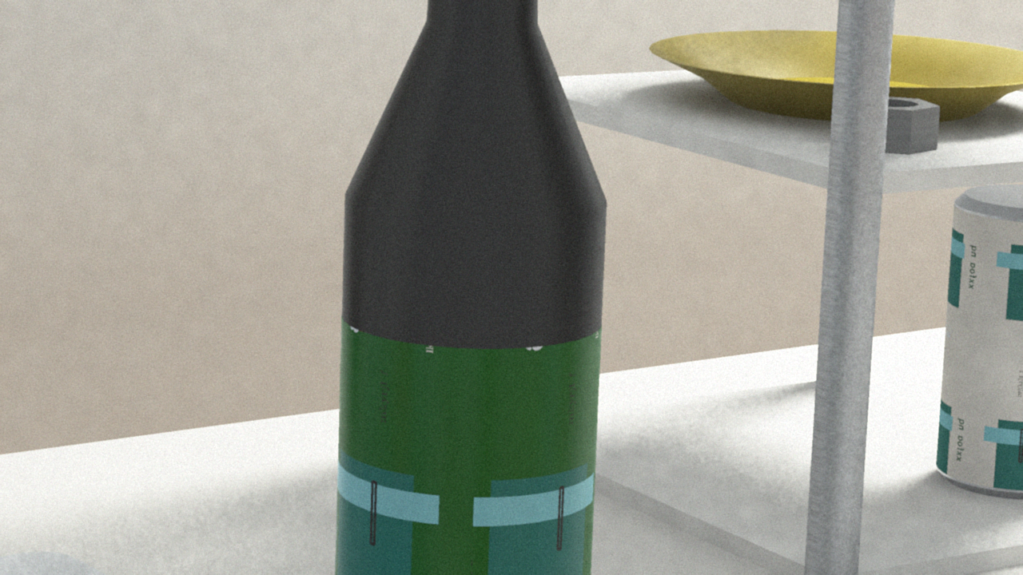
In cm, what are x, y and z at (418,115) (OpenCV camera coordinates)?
(-2.6, -4.8, 82.5)

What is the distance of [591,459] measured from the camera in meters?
0.855

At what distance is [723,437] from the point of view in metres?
1.293

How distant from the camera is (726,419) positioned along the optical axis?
1323mm

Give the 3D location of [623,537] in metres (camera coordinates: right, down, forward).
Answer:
(0.045, 0.100, 1.167)

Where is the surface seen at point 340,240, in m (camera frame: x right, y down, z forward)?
(-0.093, -0.025, 1.600)

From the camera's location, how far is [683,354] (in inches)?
69.19

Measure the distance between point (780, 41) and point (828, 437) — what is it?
28.0 cm

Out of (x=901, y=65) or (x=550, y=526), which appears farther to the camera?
(x=901, y=65)

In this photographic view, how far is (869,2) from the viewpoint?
1044 millimetres

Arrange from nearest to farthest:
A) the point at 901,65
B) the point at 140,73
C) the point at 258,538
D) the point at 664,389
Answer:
1. the point at 258,538
2. the point at 901,65
3. the point at 664,389
4. the point at 140,73

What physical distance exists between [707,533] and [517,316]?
1.190 ft

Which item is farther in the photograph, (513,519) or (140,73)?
(140,73)

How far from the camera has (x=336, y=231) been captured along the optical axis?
1.598m

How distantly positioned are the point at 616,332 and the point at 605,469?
0.492 metres

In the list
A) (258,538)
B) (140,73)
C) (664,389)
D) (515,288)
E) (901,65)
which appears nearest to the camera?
(515,288)

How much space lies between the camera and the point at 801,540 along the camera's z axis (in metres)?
1.145

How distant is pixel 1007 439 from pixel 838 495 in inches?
5.83

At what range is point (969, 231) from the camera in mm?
1202

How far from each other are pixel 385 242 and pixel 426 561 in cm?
9.2

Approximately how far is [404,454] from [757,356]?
667 millimetres

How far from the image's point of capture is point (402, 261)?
0.821 meters
